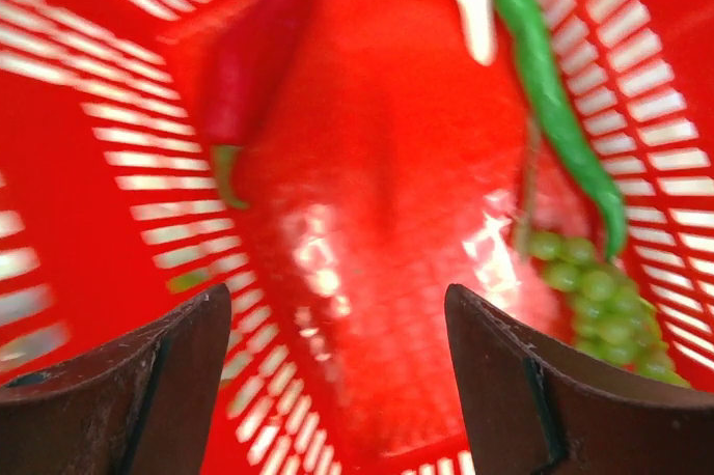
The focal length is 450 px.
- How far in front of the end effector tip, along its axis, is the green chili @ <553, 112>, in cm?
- roughly 17 cm
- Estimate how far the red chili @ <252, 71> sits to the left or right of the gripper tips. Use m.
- left 0.06 m
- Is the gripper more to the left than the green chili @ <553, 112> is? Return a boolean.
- true
